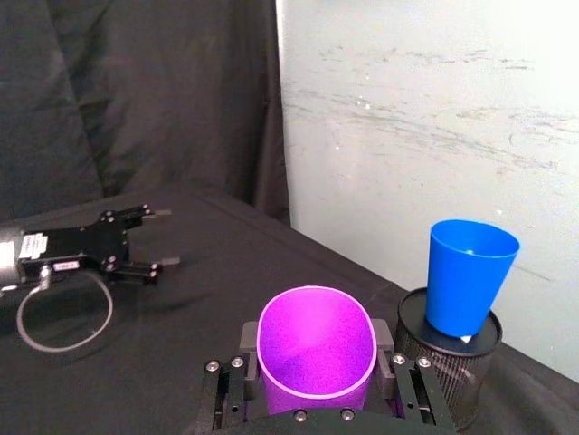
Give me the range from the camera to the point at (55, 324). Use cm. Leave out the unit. 42.9
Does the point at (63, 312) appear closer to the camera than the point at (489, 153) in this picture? yes
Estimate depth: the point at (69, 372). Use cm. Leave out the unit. 37.0
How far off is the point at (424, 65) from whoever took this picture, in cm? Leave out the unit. 66.0
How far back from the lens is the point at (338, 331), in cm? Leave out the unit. 16.8
